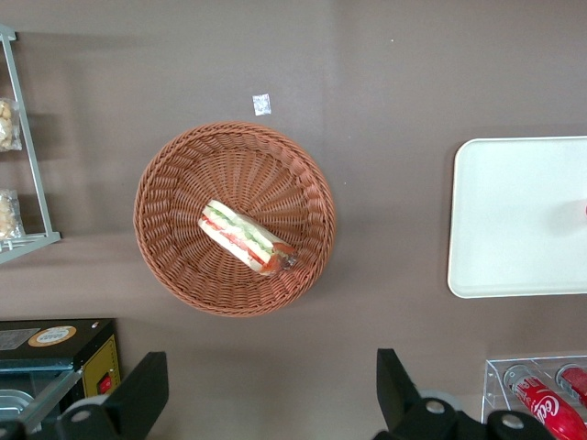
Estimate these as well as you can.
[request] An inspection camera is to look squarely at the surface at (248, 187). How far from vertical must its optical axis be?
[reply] 1°.
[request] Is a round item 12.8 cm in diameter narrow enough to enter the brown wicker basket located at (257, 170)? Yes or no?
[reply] Yes.
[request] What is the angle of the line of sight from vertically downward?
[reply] 11°.
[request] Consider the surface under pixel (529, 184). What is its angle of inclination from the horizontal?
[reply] 1°.
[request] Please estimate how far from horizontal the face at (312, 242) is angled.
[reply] 54°.
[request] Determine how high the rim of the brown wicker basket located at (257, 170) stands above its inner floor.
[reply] 4.6 cm.
